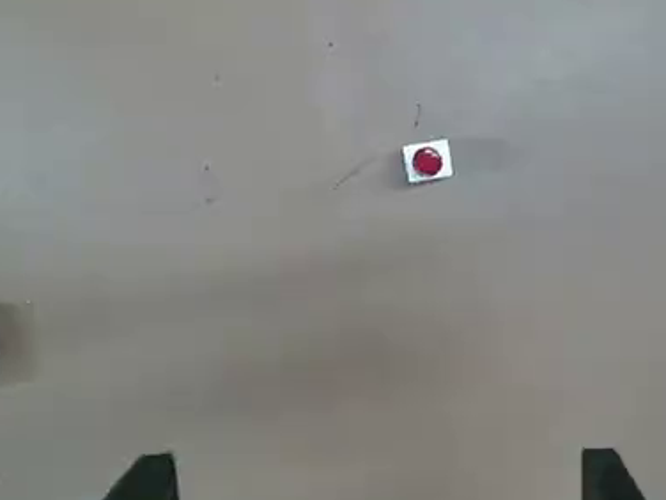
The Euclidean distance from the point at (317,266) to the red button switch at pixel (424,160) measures 14.3 cm.
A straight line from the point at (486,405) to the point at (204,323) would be 27.1 cm long.
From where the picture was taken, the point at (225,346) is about 65.9 cm away.
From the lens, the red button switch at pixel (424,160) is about 56.3 cm away.
